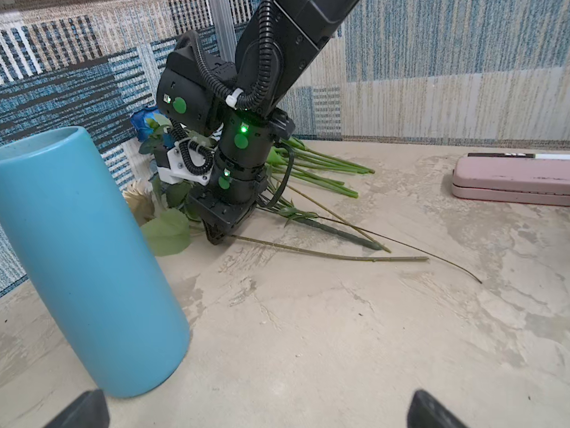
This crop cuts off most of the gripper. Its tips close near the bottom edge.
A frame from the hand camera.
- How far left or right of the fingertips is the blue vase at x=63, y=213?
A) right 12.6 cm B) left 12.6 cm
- B)
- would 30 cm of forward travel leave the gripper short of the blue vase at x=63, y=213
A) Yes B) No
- B)
